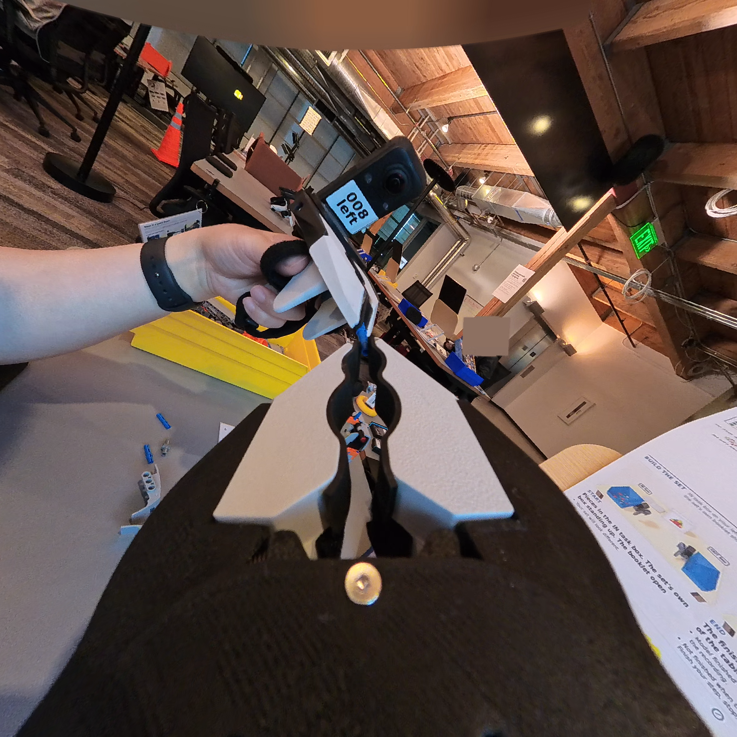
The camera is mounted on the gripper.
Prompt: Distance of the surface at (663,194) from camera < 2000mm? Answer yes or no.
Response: No.

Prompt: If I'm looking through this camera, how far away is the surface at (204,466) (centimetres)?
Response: The depth is 7.5cm.

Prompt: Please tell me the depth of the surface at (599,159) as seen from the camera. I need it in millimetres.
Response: The depth is 2844mm.

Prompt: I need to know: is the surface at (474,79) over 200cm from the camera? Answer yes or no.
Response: Yes.

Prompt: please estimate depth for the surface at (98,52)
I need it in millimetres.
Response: It's about 2473mm away.

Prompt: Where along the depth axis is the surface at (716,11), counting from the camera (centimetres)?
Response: Close to 174.8cm.

